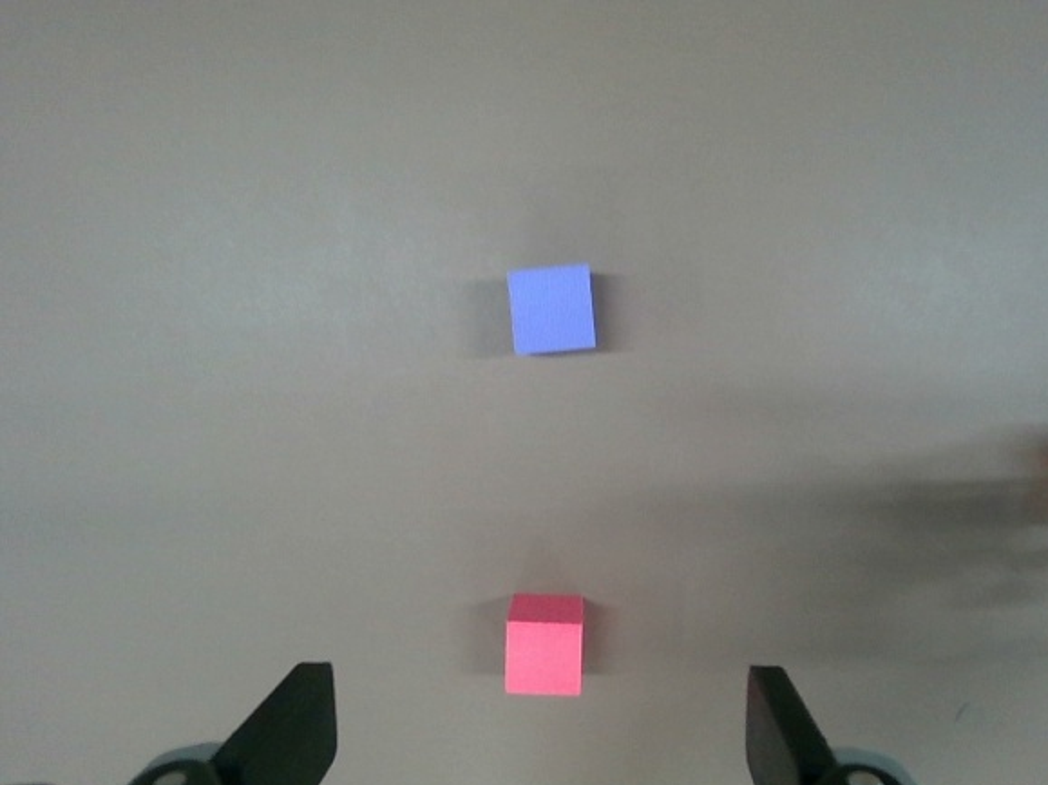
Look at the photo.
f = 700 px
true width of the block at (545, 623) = 59 millimetres
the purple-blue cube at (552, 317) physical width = 60 millimetres
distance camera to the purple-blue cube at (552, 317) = 514 millimetres
